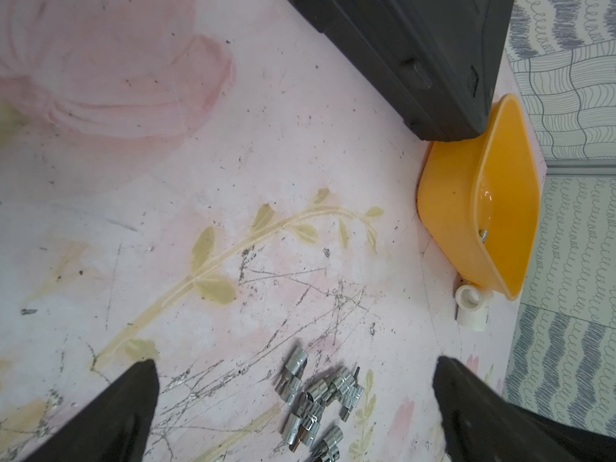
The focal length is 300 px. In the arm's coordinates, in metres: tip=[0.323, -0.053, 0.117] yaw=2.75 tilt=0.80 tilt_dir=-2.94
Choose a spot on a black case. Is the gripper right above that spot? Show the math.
Black case: at (413, 13)
Going straight down, the gripper lands at: (185, 296)
Gap right in the picture ≈ 0.120 m
Gap up in the picture ≈ 0.160 m
Picture right, in the arm's axes = (cos(yaw), sin(yaw)) = (cos(2.75), sin(2.75)) = (-0.924, 0.382)
Picture up, in the arm's axes = (-sin(yaw), cos(yaw)) = (-0.382, -0.924)
Move = gap right · picture right + gap up · picture up = 0.120 · (-0.924, 0.382) + 0.160 · (-0.382, -0.924) = (-0.172, -0.102) m
Goal = tip + move = (0.323, -0.053) + (-0.172, -0.102) = (0.151, -0.155) m
Distance to move = √((-0.172)² + (-0.102)²) = 0.200 m
Lined up (within 0.02 m)? 0.200 ≥ 0.02, so no
